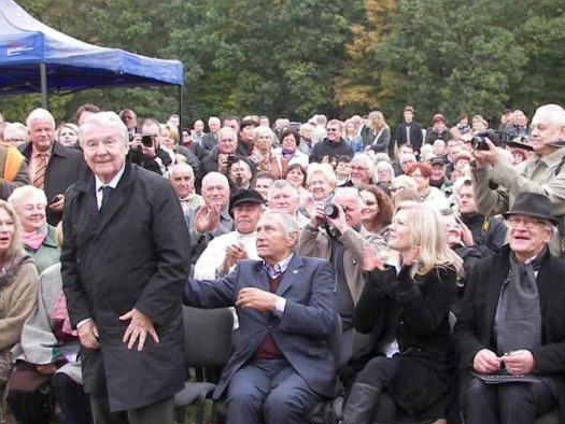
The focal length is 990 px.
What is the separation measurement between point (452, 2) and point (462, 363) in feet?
105

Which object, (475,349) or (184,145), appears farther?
(184,145)

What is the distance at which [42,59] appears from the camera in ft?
37.2

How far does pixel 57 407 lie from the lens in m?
5.97

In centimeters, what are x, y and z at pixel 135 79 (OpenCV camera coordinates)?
(-210, -191, 1437)

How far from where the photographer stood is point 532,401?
429 cm

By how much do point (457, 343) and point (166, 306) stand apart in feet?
4.46

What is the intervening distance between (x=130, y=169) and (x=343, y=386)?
153 centimetres

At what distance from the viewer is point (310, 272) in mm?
4844

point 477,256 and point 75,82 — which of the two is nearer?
point 477,256

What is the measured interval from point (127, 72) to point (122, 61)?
0.84 feet

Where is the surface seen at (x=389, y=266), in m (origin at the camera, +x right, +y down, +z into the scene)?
(0.49, 0.25, 4.57)

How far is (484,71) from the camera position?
111ft

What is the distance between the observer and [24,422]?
5.22 meters

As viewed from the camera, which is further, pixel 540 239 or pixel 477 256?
pixel 477 256

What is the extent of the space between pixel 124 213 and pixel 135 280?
31cm

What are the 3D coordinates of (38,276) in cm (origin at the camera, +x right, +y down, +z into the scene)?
(-130, 34, 539)

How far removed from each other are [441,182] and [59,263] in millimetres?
5093

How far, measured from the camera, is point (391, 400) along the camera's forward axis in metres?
4.54

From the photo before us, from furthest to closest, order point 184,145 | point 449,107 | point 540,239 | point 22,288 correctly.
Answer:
point 449,107
point 184,145
point 22,288
point 540,239

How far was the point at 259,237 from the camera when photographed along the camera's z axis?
15.8 feet

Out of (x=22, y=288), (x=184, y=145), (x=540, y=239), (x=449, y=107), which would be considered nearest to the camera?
(x=540, y=239)

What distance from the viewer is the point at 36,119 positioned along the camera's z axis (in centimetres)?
702
